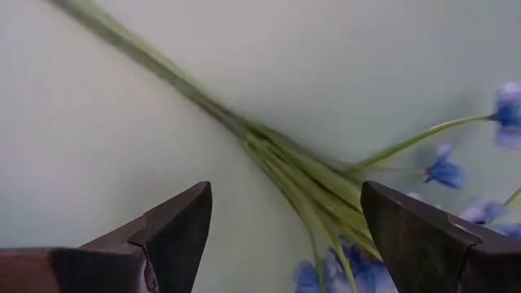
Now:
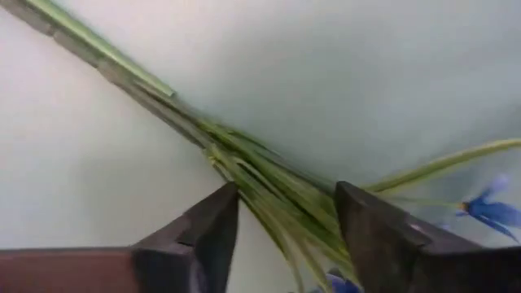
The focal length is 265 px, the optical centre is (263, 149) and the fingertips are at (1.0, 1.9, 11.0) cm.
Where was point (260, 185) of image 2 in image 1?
[280, 160]
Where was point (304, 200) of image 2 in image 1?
[316, 173]
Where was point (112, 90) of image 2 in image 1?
[180, 99]
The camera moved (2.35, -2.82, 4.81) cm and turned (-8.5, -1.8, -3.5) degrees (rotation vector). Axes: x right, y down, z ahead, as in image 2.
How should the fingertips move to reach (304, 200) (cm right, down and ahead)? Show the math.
In image 1: (316, 173)
Lens distortion: small
Without the rotation = (316, 173) rotated by (8.5, 1.8, 3.5) degrees = (324, 137)
Disparity in y = 137 - 200 = -63 px
Pixels from centre = 137 - 149 = -12 px
Depth = (focal length * move down - pixels from centre * move ahead) / disparity = (265 * (-2.82) - (-12) * 4.81) / (-63) = (-747.3 - (-57.72)) / (-63) = -689.58 / (-63) = 10.9 cm
Right of the camera = (x - centre x) * depth / focal length = (304 - 263) * 10.9 / 265 = 1.7 cm
Down from the camera = (y - centre y) * depth / focal length = (200 - 149) * 10.9 / 265 = 2.1 cm
From the fingertips = (right, down, depth) - fingertips = (1.7, 2.1, 10.9) - (1.0, 1.9, 11.0) = (0.7, 0.2, -0.1) cm
Between the fingers? yes
